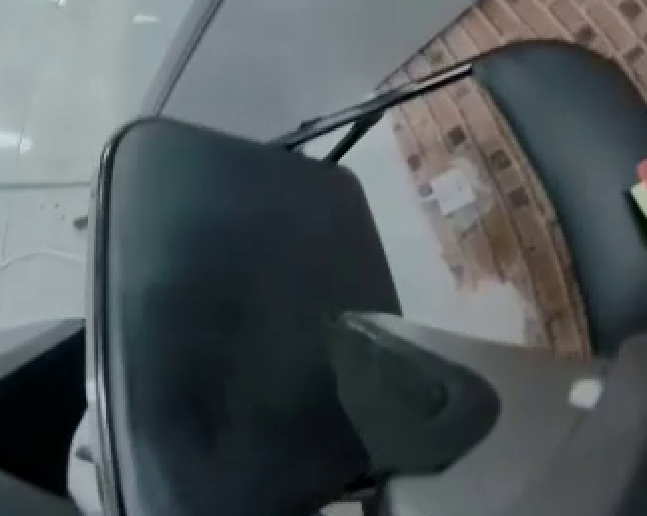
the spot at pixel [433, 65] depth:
27 inches.
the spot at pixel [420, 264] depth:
31 inches.
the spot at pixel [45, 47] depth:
16 inches.
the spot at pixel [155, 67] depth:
17 inches.
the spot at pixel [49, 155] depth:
16 inches.
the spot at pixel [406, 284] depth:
32 inches.
